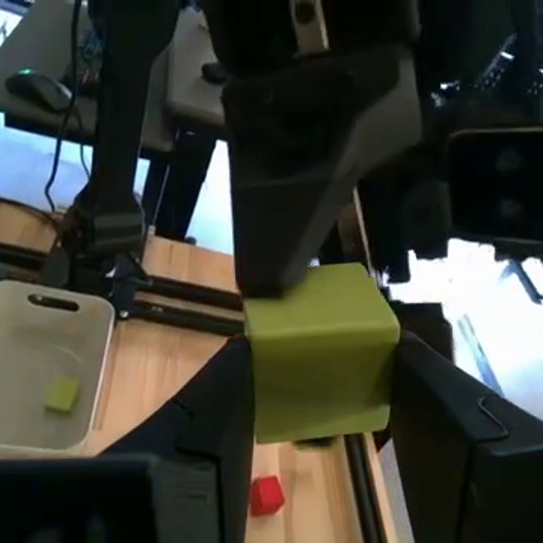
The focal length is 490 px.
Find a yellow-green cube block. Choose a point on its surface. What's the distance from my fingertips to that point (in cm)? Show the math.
Where the fingertips would meet: pixel (314, 356), depth ≈ 10.9 cm
Yellow-green cube block: pixel (325, 331), depth ≈ 9.9 cm
Ahead = object depth − fingertip depth = 9.9 − 10.9 = -1.0 cm
Right of the fingertips ≈ 0.1 cm
Down from the fingertips ≈ -0.7 cm
Total distance = √(ahead² + right² + down²) = √((-1.0)² + 0.1² + (-0.7)²) = 1.2 cm
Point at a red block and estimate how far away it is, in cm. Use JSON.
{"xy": [267, 500], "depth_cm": 52.2}
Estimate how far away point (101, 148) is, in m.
0.528
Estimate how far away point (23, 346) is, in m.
0.583
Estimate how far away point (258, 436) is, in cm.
10.7
